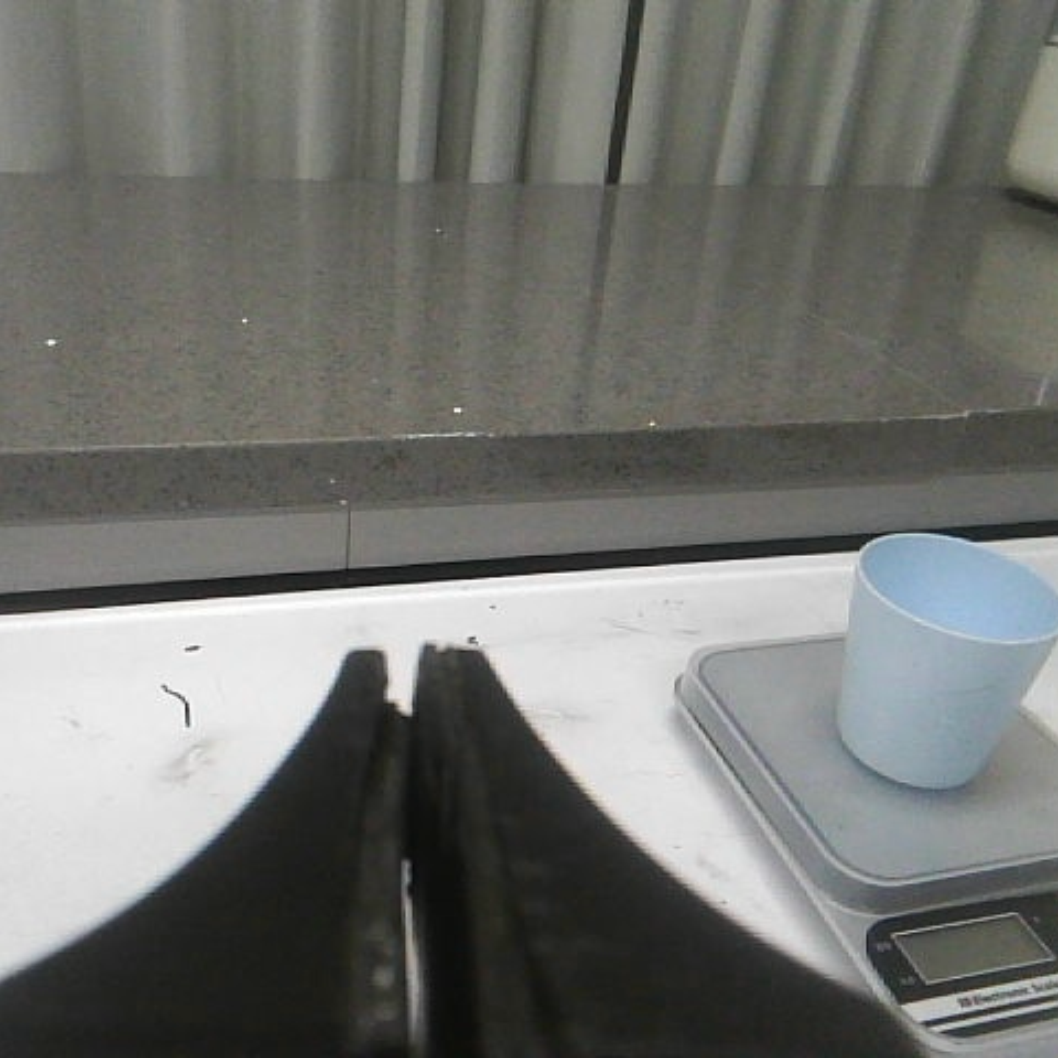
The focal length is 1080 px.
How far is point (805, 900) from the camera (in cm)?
43.6
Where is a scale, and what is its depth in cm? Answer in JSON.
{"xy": [970, 898], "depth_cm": 41.3}
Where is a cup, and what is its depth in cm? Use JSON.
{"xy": [920, 638], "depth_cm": 40.3}
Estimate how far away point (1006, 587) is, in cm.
43.9
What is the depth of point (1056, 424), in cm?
67.1
